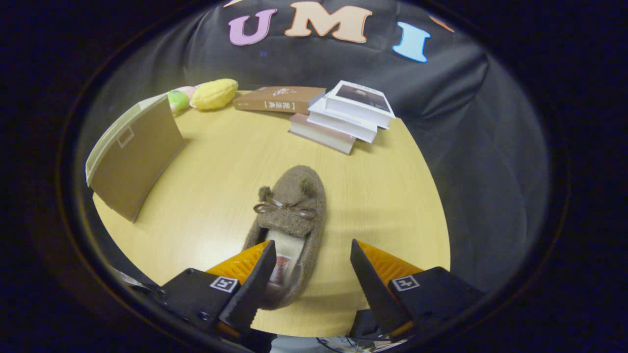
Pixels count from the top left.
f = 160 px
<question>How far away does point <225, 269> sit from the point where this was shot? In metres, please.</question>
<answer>Roughly 0.082 metres from the viewpoint.</answer>
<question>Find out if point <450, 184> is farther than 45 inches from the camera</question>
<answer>nope</answer>
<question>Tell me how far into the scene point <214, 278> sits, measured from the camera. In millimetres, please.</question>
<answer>The depth is 63 millimetres.</answer>
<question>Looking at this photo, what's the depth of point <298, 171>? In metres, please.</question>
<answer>Somewhere near 0.237 metres.</answer>
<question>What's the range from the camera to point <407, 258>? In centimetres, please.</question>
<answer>Depth: 22.9 centimetres.</answer>
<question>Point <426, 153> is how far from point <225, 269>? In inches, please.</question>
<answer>Roughly 38.1 inches.</answer>
